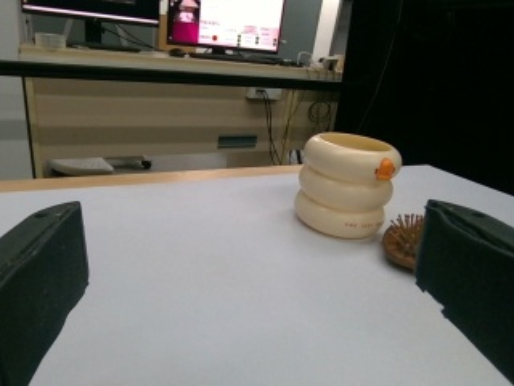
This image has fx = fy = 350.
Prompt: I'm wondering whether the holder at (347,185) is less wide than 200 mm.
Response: Yes.

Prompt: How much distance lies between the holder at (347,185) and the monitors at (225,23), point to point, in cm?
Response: 167.1 cm.

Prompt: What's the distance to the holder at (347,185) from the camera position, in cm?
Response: 35.8 cm.

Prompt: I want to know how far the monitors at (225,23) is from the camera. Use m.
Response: 1.786 m.

